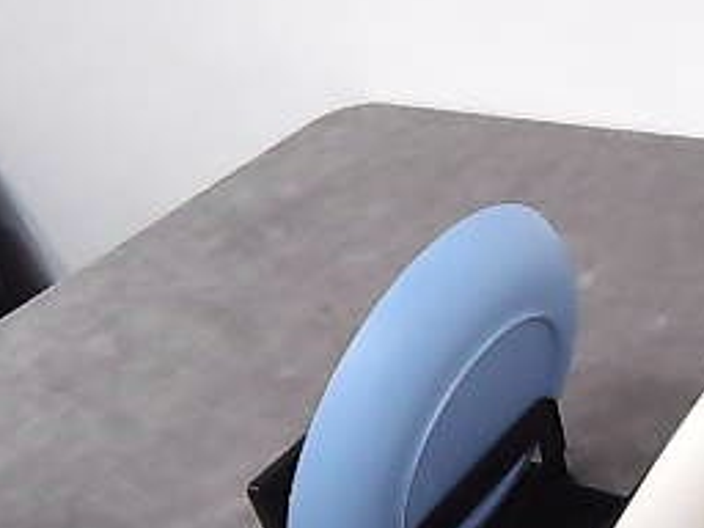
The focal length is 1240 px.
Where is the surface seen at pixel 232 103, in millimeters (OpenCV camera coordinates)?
(-118, -161, 1324)

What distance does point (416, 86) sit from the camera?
1113 millimetres

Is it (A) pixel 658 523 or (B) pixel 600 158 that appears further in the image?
(B) pixel 600 158

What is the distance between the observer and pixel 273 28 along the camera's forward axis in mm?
1209

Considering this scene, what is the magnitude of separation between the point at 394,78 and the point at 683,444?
0.79 m

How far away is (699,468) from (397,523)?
0.17 meters

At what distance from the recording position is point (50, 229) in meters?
1.79

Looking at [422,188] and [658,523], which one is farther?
[422,188]

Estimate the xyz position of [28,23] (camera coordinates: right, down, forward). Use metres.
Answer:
(-0.357, -0.265, 1.513)

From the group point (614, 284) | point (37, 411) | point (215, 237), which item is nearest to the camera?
point (614, 284)

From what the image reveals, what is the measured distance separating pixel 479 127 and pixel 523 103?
45 mm

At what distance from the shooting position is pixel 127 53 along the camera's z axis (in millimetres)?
1406

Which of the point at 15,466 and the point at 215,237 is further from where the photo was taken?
the point at 215,237

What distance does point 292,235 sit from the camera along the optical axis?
3.238ft

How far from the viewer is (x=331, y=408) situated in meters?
0.47

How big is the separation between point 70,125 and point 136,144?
122 mm

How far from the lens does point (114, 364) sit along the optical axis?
0.89m

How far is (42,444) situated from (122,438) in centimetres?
5.8

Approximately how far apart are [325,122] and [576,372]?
1.668ft

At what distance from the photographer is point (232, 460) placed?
0.75 meters

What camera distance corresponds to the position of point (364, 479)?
0.48 meters

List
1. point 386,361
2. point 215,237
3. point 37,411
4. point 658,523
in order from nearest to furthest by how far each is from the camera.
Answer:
point 658,523 < point 386,361 < point 37,411 < point 215,237

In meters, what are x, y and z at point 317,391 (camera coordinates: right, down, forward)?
(-0.022, 0.080, 0.787)
